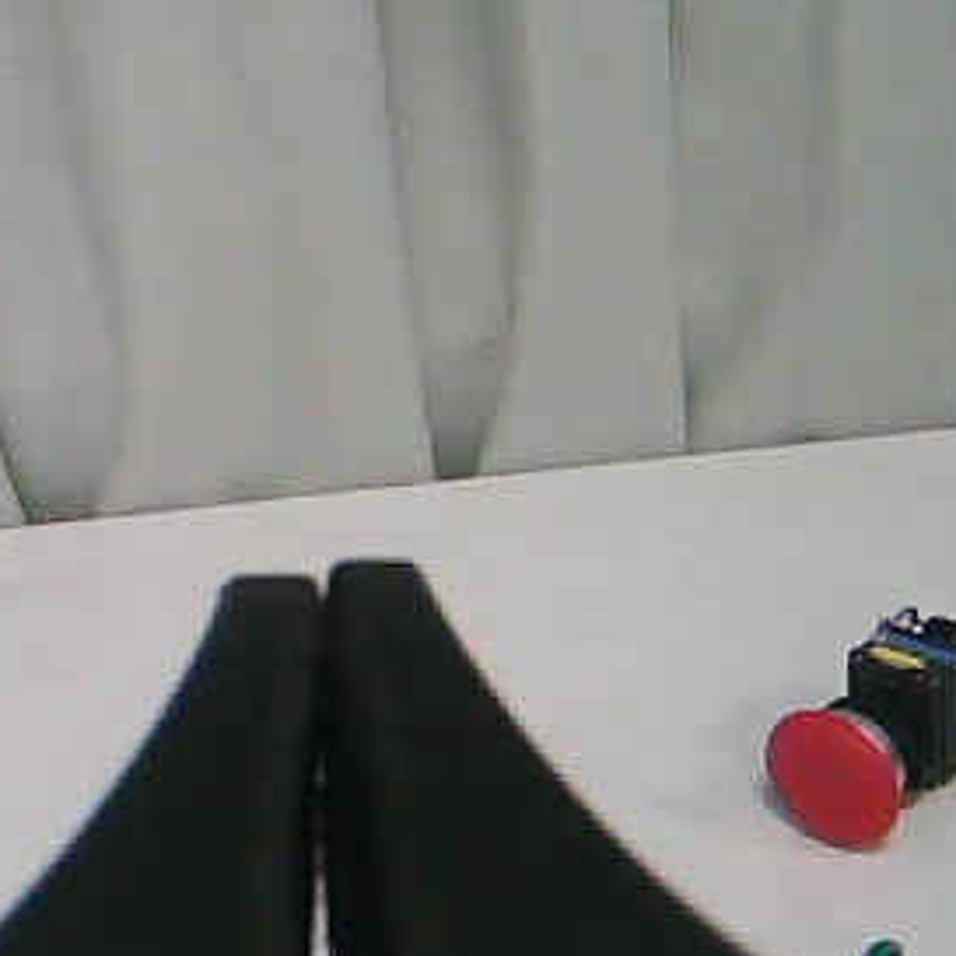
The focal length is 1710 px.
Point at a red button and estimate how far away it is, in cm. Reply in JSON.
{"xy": [835, 772], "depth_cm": 45.6}
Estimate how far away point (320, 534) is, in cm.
66.4
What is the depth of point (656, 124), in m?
0.63
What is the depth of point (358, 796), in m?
0.09
